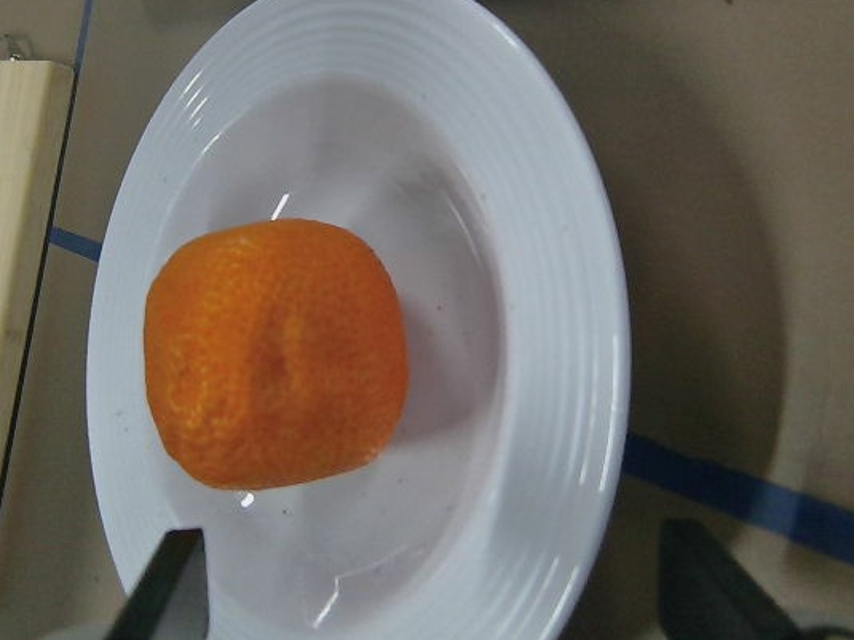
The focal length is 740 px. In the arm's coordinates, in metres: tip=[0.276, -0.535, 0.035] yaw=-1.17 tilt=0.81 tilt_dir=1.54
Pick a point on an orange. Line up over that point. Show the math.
Orange: pixel (276, 337)
Spot straight below the gripper: (474, 536)
Offset right in the image ≈ -0.026 m
Offset up in the image ≈ 0.046 m
Image right, in the arm's axes = (cos(yaw), sin(yaw)) = (cos(-1.17), sin(-1.17)) = (0.390, -0.921)
Image up, in the arm's axes = (-sin(yaw), cos(yaw)) = (0.921, 0.390)
Move = offset right * image right + offset up * image up = -0.026 * (0.390, -0.921) + 0.046 * (0.921, 0.390) = (0.032, 0.042) m
Goal = tip + move = (0.276, -0.535) + (0.032, 0.042) = (0.308, -0.493) m
Distance to move = sqrt(0.032^2 + 0.042^2) = 0.053 m
Already lined up (within 0.02 m)? 0.053 >= 0.02, so no
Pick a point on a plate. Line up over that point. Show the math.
Plate: pixel (364, 101)
Spot straight below the gripper: (474, 536)
Offset right in the image ≈ -0.028 m
Offset up in the image ≈ 0.117 m
Image right, in the arm's axes = (cos(yaw), sin(yaw)) = (cos(-1.17), sin(-1.17)) = (0.390, -0.921)
Image up, in the arm's axes = (-sin(yaw), cos(yaw)) = (0.921, 0.390)
Move = offset right * image right + offset up * image up = -0.028 * (0.390, -0.921) + 0.117 * (0.921, 0.390) = (0.097, 0.071) m
Goal = tip + move = (0.276, -0.535) + (0.097, 0.071) = (0.373, -0.464) m
Distance to move = sqrt(0.097^2 + 0.071^2) = 0.120 m
Already lined up (within 0.02 m)? 0.120 >= 0.02, so no
